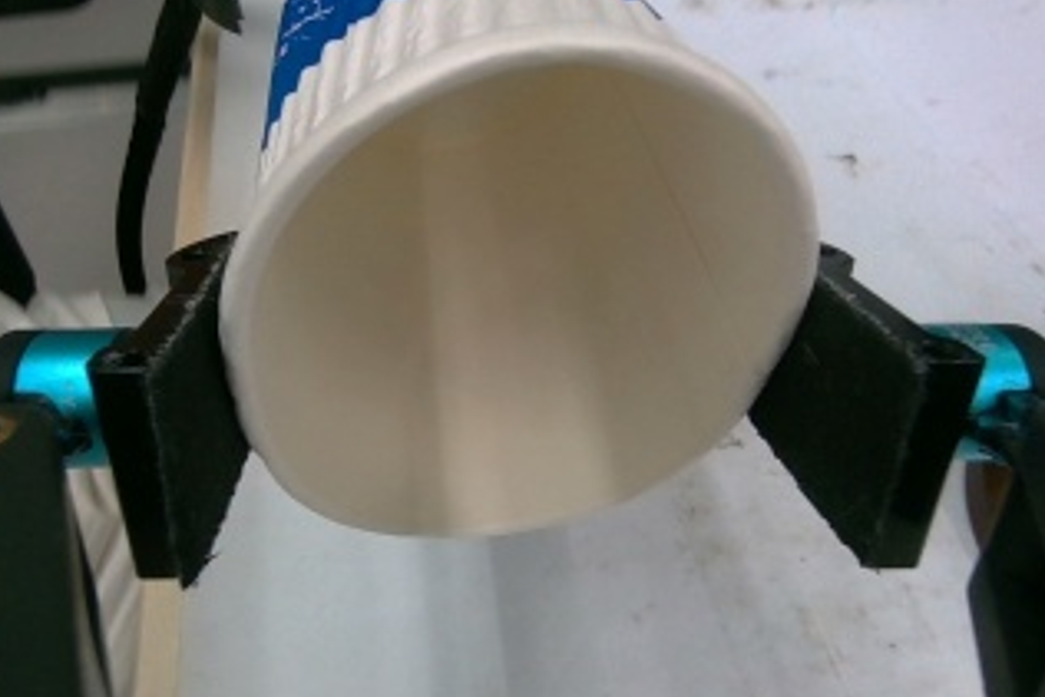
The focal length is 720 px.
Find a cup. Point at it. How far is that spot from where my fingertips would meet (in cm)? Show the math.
Where the fingertips would meet: at (500, 357), depth ~ 11.2 cm
Cup: at (504, 298), depth ~ 11.7 cm
Ahead = object depth - fingertip depth = 11.7 - 11.2 = 0.5 cm
Right of the fingertips ~ 0.1 cm
Down from the fingertips ~ -0.9 cm
Distance = sqrt(ahead**2 + right**2 + down**2) = sqrt(0.5**2 + 0.1**2 + (-0.9)**2) = 1.0 cm
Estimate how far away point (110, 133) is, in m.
1.369
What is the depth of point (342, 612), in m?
0.192
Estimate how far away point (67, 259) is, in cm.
117.2
